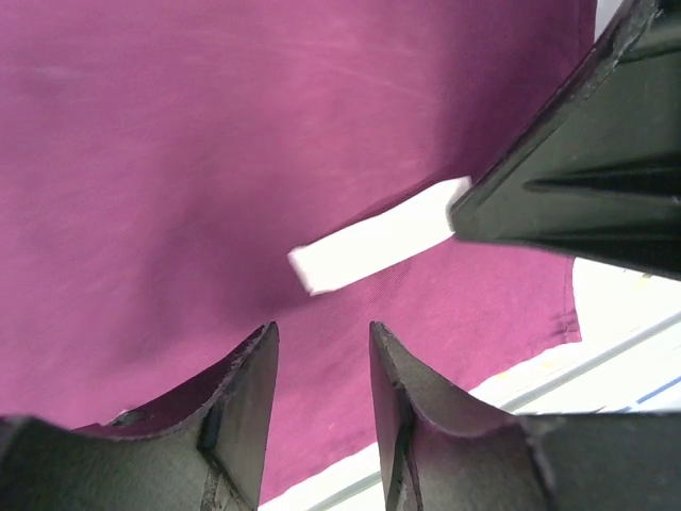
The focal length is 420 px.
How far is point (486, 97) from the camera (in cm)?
14.4
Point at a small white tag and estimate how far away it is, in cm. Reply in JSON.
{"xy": [363, 249], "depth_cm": 15.9}
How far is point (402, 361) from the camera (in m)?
0.105
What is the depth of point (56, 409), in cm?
15.0
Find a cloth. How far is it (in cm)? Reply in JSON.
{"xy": [187, 141], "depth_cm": 11.9}
